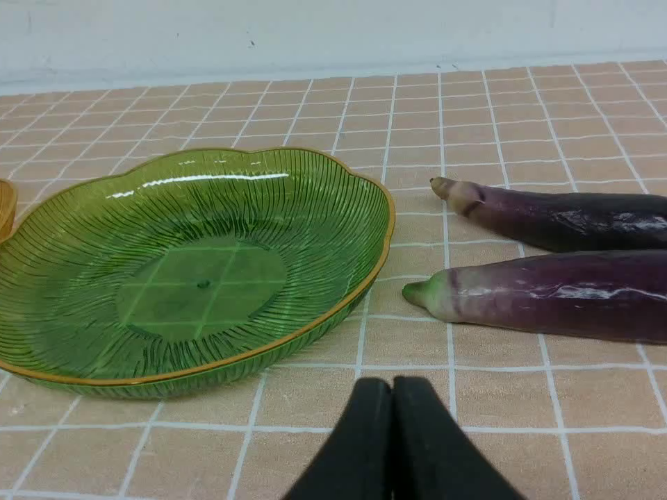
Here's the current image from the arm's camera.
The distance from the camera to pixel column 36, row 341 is 0.37 m.
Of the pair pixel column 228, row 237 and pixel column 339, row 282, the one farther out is pixel column 228, row 237.
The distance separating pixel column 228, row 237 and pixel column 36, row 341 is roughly 0.14 m.
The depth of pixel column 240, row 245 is 0.44 m.
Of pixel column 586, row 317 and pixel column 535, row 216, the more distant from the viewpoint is pixel column 535, row 216.
